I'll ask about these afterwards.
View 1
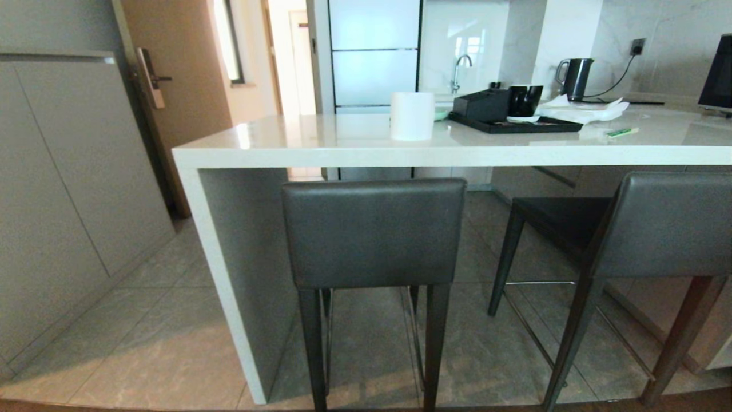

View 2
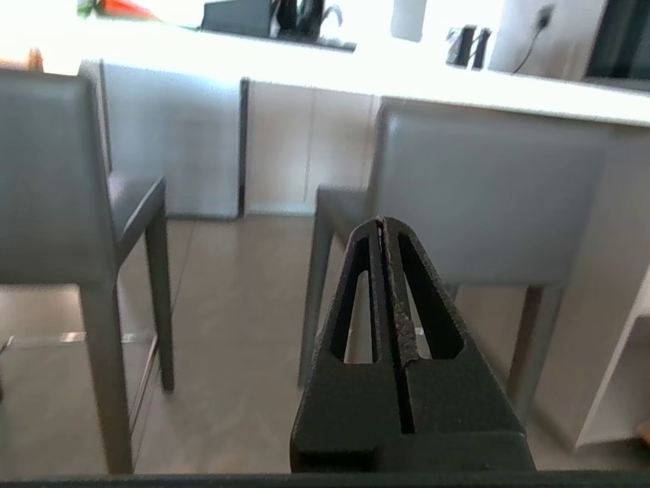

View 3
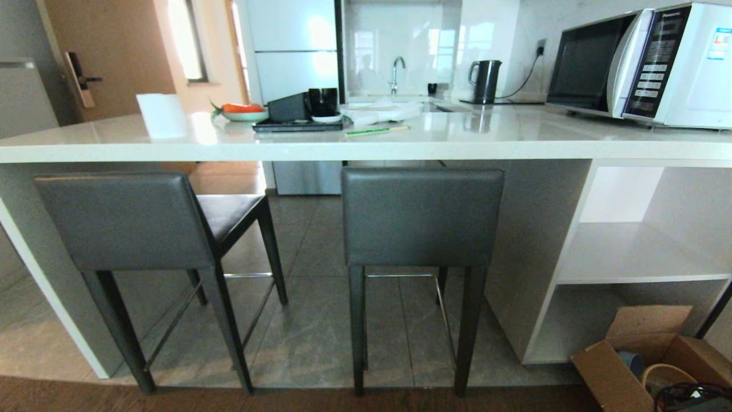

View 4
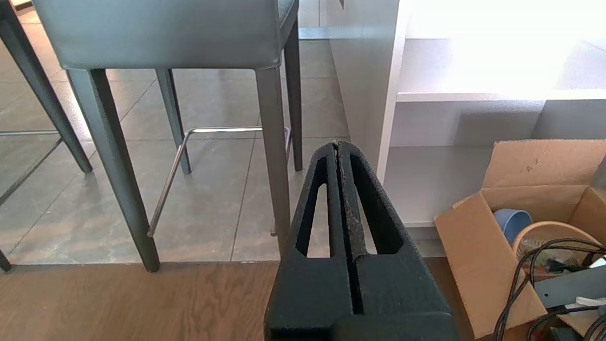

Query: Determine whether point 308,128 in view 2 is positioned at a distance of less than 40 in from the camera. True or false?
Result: False.
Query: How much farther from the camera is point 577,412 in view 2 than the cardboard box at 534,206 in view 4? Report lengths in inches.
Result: 6.1 in.
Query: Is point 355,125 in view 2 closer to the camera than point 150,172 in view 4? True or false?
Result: False.
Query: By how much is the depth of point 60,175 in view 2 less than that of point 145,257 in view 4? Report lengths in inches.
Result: 14.2 in.
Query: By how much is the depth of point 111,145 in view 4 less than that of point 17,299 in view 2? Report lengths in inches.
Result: 32.1 in.
